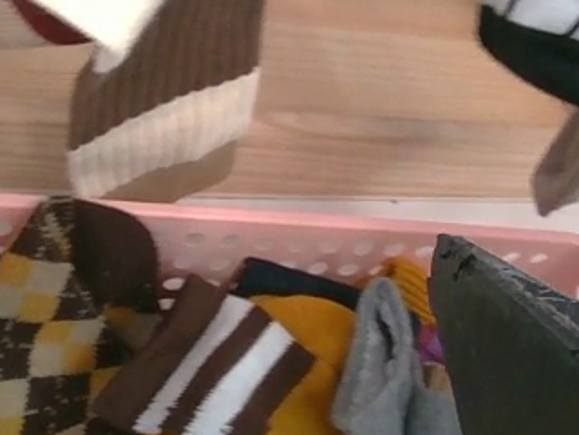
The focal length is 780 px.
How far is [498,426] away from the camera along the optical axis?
0.397 ft

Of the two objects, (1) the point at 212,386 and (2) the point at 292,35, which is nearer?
(1) the point at 212,386

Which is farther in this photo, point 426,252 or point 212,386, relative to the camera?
point 426,252

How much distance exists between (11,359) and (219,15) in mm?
137

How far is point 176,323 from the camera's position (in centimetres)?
28.6

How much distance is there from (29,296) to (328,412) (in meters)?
0.11

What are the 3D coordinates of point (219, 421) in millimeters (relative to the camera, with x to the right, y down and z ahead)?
(-24, 66, 258)

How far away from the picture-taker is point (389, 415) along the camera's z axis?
0.914ft

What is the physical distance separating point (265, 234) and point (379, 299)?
0.178 ft

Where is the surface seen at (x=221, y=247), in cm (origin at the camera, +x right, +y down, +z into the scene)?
(-2.7, 1.1, 30.3)

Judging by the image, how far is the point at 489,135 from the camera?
438 mm

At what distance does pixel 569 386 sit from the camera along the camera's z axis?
3.85 inches

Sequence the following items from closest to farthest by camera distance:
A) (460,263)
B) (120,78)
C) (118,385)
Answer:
(460,263)
(120,78)
(118,385)

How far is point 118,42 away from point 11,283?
0.12m

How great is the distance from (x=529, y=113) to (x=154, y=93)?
1.235 ft

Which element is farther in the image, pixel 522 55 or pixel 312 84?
pixel 312 84

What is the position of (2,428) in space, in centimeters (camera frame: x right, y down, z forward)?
(-9.7, 7.1, 25.6)

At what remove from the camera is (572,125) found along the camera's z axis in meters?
0.34

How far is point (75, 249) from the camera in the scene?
0.891ft

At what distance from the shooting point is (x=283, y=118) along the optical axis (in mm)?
385

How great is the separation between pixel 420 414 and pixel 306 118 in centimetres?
16.3

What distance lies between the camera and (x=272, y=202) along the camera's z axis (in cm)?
42.3

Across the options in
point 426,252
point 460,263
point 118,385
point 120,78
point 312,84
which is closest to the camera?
point 460,263
